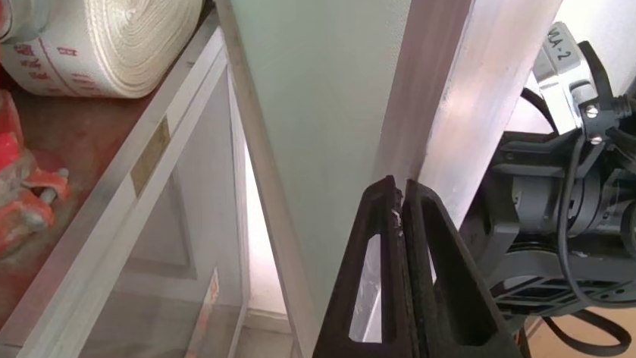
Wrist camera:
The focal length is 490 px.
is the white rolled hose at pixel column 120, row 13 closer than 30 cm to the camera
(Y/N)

N

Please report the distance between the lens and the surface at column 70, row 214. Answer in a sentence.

The estimated depth of the surface at column 70, row 214 from the camera is 44.6 cm.

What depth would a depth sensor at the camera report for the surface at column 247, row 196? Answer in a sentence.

The depth of the surface at column 247, row 196 is 96.1 cm.

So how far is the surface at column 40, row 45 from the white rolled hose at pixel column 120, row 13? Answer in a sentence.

A string stretched from the surface at column 40, row 45 to the white rolled hose at pixel column 120, row 13 would measure 7.4 cm.

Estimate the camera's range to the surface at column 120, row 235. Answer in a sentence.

Relative to the camera, the surface at column 120, row 235 sits at a depth of 49.0 cm.

